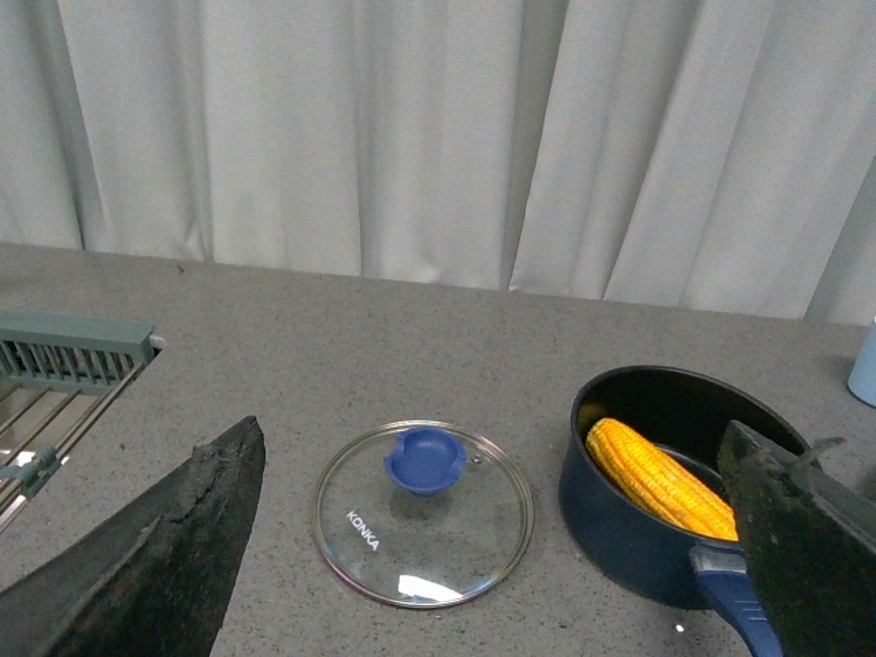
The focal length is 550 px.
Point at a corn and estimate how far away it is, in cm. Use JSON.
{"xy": [639, 468], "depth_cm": 39.1}
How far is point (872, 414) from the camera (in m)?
0.57
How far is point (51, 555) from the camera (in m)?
0.38
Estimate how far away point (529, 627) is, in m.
0.35
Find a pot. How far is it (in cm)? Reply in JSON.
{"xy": [682, 409], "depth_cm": 46.3}
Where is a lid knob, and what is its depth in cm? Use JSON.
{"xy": [427, 459], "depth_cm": 40.9}
